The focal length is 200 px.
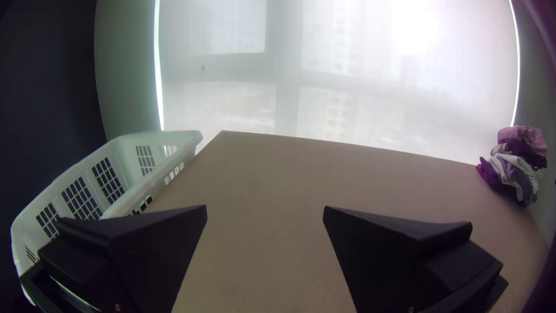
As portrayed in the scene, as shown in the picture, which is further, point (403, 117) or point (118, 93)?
point (118, 93)

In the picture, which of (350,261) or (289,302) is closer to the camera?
(350,261)

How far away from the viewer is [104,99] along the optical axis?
870 mm

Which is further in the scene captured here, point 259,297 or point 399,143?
point 399,143

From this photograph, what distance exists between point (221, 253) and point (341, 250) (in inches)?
7.45

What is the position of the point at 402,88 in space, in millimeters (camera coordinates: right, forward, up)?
(500, 562, 260)

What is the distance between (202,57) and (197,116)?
246mm

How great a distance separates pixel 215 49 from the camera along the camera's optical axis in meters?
0.645

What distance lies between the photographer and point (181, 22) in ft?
1.993

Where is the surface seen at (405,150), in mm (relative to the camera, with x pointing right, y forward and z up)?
(576, 664, 38)

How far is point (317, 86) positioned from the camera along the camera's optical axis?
64.0 centimetres

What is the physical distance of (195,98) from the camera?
755 millimetres

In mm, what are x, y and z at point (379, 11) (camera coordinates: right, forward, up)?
(395, 456, 510)

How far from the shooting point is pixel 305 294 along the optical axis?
18.1 cm

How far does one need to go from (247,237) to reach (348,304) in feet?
0.520

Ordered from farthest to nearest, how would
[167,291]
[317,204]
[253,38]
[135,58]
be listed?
1. [135,58]
2. [253,38]
3. [317,204]
4. [167,291]

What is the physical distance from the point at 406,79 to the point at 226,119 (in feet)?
2.349

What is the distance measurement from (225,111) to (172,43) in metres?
0.380

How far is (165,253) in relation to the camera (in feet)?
0.210

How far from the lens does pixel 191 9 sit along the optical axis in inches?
22.61

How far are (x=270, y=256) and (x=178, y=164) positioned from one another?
0.287m

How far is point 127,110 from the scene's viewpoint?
34.12 inches

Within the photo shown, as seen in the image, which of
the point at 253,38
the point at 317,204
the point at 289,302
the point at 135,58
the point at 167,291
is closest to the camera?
the point at 167,291
